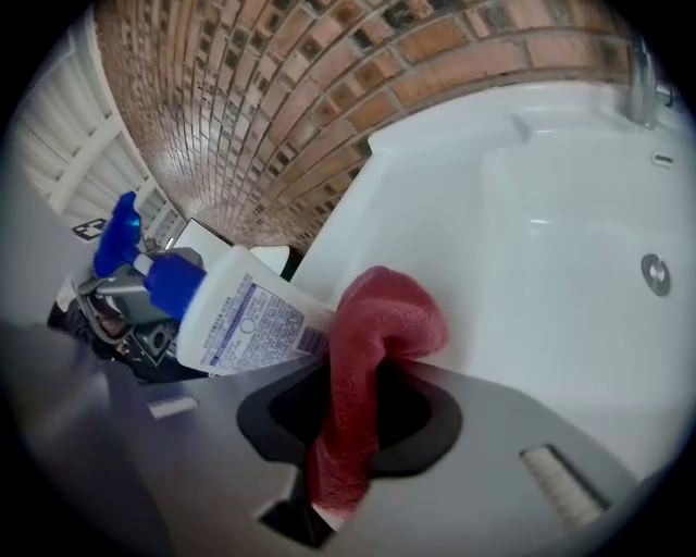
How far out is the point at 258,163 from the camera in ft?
1.75

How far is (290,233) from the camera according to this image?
3.434 feet

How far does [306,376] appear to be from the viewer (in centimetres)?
7.2

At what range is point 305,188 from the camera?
585 millimetres

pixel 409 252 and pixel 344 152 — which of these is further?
pixel 344 152

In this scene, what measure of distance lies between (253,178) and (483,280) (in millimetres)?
887

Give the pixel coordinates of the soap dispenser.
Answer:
(245,316)

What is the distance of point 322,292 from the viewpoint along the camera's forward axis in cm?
19.5

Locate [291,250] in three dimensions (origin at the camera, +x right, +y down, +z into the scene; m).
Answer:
(-0.460, -0.178, 1.246)

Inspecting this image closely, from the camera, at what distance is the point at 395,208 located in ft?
0.66

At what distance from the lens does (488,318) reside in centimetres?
8.7

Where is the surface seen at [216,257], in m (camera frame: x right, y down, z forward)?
(-2.407, -0.289, 2.479)

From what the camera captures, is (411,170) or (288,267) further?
(288,267)

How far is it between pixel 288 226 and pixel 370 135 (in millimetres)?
788

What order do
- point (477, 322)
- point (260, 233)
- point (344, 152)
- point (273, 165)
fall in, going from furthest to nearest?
point (260, 233) → point (273, 165) → point (344, 152) → point (477, 322)

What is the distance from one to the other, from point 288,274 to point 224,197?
0.75 m

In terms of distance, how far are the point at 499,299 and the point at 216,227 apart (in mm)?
2968

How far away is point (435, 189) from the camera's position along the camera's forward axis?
17.2 cm
